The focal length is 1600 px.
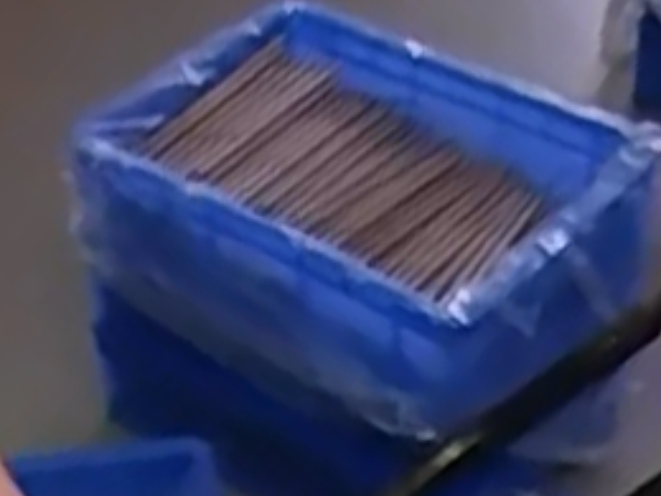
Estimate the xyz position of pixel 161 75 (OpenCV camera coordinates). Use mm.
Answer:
(-145, -148, 1378)

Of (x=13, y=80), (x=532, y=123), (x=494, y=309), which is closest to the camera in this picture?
(x=494, y=309)

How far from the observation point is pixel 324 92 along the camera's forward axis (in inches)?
56.26

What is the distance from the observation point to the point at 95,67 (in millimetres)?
2110

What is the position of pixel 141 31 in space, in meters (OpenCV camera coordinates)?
(-0.251, -0.286, 2.123)

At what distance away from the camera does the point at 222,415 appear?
128.6 cm

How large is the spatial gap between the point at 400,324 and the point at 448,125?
27.5 cm

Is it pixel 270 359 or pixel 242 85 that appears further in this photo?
pixel 242 85

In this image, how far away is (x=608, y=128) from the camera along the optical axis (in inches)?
51.35

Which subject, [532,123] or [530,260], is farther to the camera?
[532,123]

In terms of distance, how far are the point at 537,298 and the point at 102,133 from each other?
0.377 m

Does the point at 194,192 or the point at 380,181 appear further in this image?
the point at 380,181

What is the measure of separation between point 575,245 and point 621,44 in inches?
26.94

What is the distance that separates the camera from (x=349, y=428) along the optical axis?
1231 mm

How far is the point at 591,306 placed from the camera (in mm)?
1219

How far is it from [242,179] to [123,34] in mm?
801

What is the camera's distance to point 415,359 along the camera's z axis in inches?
46.63

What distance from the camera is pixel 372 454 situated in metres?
1.237

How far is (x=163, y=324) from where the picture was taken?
50.69 inches

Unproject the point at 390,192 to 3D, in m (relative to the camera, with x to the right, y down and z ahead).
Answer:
(0.050, -0.047, 1.346)

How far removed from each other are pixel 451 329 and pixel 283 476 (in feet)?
0.697

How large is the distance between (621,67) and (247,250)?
743mm

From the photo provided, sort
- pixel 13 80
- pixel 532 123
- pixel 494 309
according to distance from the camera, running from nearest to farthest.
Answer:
pixel 494 309
pixel 532 123
pixel 13 80
